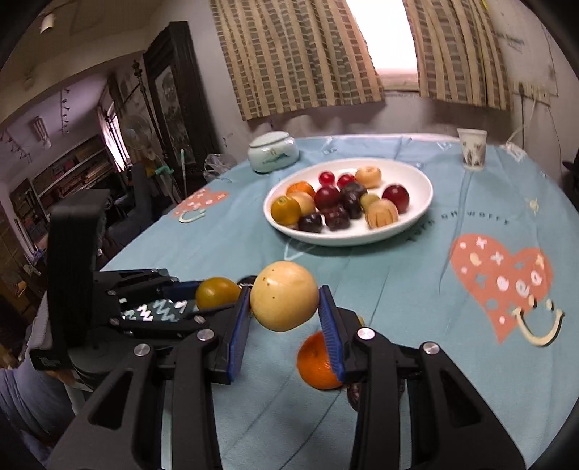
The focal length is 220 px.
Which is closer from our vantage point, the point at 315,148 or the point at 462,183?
the point at 462,183

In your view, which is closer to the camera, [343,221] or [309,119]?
[343,221]

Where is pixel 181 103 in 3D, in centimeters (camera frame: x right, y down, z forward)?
(-78.4, -98.2, 130.4)

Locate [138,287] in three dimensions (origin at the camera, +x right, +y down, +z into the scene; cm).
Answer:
(-12.3, 4.3, 15.2)

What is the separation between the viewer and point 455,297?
15.7 cm

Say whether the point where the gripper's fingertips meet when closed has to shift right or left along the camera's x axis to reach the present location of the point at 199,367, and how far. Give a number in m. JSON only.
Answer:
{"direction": "left", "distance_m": 0.028}

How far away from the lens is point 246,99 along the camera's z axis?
119.4 cm

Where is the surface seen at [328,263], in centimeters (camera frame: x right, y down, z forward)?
(4.6, 3.0, 24.2)

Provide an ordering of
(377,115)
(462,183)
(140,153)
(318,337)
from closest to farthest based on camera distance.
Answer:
1. (318,337)
2. (462,183)
3. (377,115)
4. (140,153)

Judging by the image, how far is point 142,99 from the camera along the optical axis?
171.0 centimetres

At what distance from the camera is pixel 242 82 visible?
1.128 meters

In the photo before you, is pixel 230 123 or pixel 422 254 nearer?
pixel 422 254

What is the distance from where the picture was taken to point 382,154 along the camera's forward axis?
471 mm

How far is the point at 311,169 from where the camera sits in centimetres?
41.4

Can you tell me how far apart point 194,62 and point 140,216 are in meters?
1.469

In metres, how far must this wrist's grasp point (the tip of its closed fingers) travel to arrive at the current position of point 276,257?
0.144

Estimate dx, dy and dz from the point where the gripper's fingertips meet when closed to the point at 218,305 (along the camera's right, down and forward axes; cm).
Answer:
(-5.5, 1.8, 3.5)

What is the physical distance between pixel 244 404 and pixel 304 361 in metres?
0.064

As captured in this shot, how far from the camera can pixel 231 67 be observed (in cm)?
107.1

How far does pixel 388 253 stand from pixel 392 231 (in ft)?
0.088

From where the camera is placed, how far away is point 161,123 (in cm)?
154.8

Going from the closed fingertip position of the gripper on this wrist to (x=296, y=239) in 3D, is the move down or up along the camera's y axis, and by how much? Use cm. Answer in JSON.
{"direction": "up", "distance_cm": 3.2}

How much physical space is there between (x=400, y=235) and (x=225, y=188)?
415mm

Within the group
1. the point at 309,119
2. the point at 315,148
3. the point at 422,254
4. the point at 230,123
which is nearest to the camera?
the point at 422,254

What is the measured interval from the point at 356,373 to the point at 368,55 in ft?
3.798

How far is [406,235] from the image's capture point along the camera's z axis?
24.3 cm

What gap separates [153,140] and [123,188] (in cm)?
256.3
